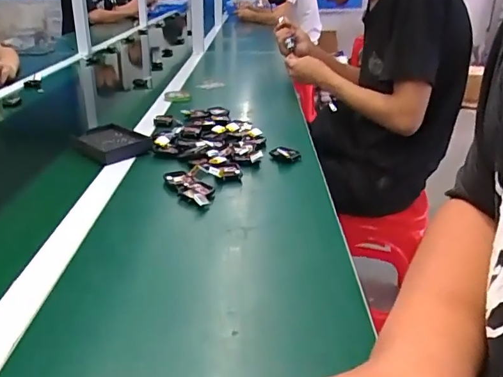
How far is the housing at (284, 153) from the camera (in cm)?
74.2
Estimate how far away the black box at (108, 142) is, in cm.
79.4
